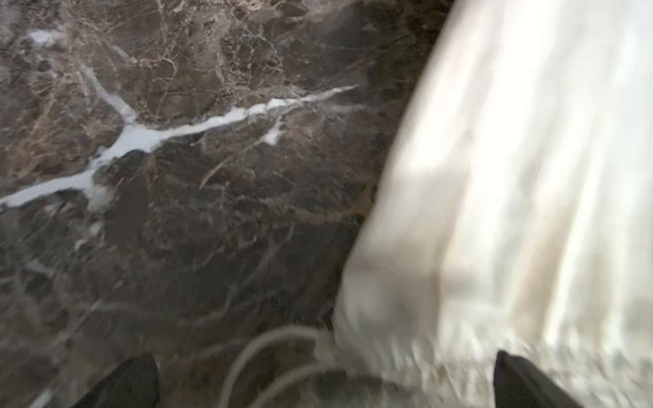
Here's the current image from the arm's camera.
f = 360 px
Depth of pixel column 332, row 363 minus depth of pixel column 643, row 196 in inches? It's 1.2 inches deeper.
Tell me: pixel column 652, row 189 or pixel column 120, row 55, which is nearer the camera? Pixel column 652, row 189, by the look of it.
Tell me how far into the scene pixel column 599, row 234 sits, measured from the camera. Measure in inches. Estimated at 4.6 inches.
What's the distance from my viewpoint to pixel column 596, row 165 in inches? It's 4.4 inches away.
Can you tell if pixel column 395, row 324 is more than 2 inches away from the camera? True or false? true
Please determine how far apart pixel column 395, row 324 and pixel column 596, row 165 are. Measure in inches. About 3.1 inches.
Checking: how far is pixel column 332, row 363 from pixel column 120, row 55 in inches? 6.2 inches or so.
